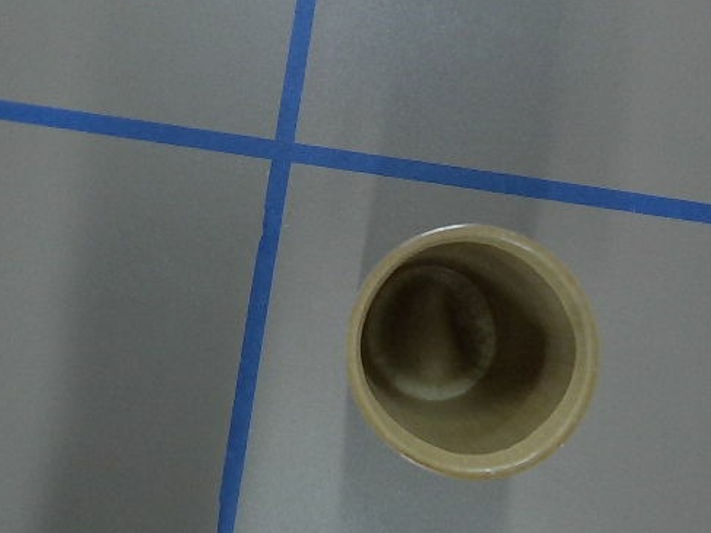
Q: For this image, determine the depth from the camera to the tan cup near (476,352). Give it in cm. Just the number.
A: 32.7
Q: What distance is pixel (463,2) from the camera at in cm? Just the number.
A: 34.7
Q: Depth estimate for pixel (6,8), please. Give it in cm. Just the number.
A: 35.0
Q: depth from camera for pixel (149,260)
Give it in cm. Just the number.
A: 34.3
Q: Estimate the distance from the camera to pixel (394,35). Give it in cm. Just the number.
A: 34.7
